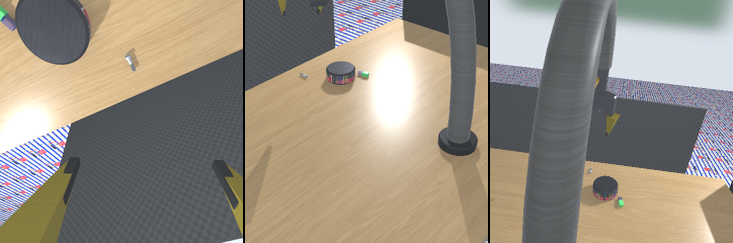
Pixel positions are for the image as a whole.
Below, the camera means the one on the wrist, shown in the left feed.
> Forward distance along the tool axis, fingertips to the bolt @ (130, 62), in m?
0.184
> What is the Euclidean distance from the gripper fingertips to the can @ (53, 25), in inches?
7.4
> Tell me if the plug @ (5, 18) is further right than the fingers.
no
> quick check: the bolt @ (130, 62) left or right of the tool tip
left
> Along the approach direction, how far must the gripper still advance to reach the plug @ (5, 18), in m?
0.156
